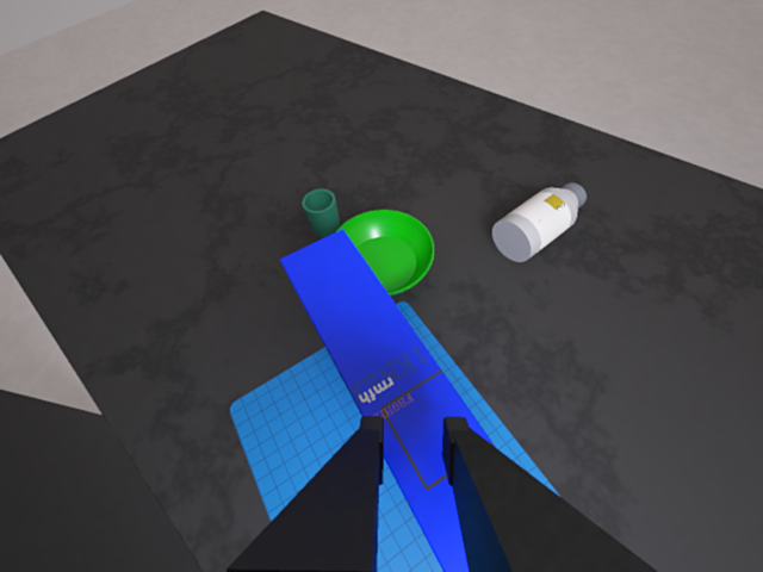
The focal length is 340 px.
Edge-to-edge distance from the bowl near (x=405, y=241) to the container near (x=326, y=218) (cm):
2
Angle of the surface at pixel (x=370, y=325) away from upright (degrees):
90
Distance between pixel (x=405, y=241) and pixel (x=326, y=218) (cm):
10
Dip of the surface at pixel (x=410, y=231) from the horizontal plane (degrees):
54
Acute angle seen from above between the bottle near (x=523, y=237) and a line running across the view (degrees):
37
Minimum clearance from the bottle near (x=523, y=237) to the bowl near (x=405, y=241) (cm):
7
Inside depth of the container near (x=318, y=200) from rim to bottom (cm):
4
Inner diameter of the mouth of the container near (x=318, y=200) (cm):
3
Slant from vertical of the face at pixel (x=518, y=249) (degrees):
0
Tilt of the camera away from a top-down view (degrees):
32
